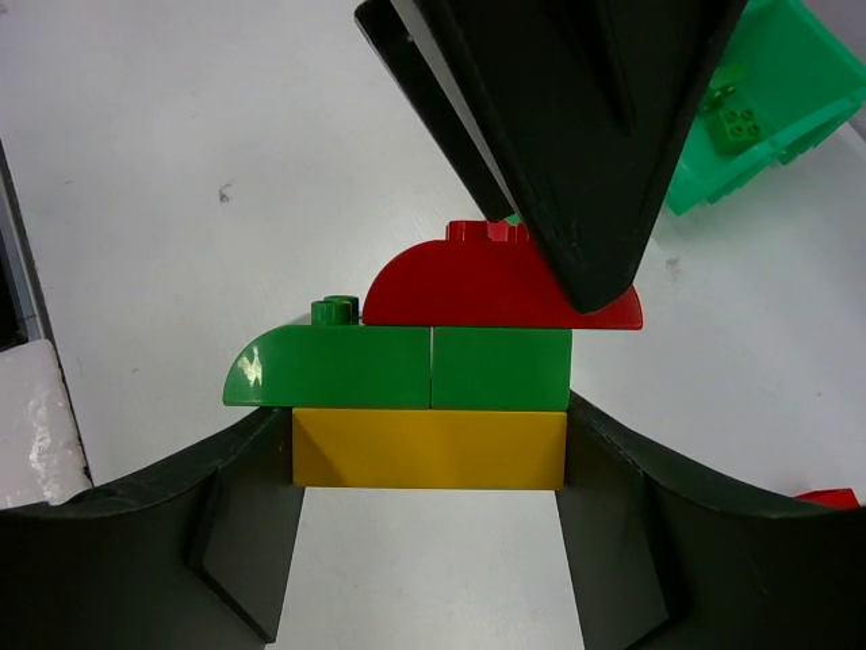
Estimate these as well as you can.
If every pixel's y is replaced by the image height minus y, which side of the green brick seen at (489,369) does the yellow brick seen at (347,447) land on, right or left?
left
Scanning the picture left to right like English text, which would you reach first, the green brick seen at (489,369) or the yellow brick seen at (347,447)?
the yellow brick
